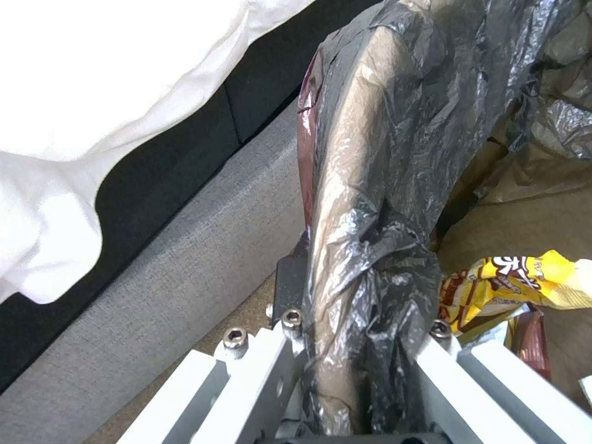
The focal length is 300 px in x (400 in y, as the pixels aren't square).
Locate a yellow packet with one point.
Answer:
(515, 280)

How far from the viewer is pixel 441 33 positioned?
0.12 m

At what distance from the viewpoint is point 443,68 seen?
0.418ft

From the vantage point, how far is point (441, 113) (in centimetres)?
13.5

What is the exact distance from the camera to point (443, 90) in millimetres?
132

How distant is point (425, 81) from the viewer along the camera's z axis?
0.403 feet

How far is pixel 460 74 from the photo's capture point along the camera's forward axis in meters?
0.13
